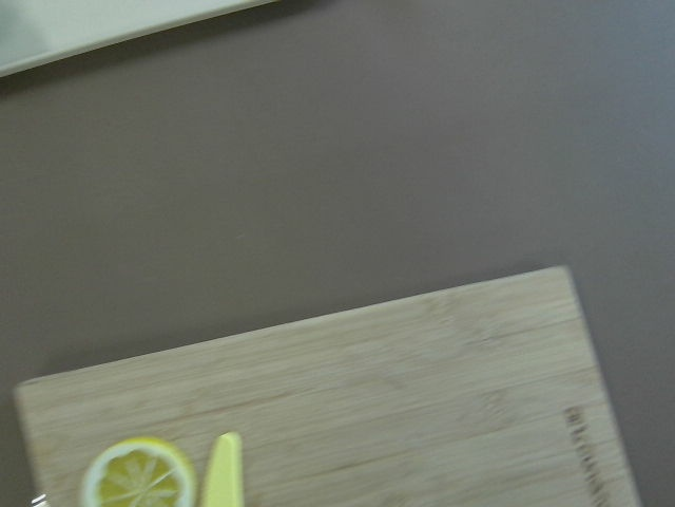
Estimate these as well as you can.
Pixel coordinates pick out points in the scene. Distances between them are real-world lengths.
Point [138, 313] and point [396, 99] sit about 21.4 cm from each other.
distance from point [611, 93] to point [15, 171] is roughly 39.4 cm
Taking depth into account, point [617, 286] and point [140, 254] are 30.1 cm apart.
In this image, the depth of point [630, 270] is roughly 31.0 cm.
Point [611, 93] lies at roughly 32.7 cm from the camera.
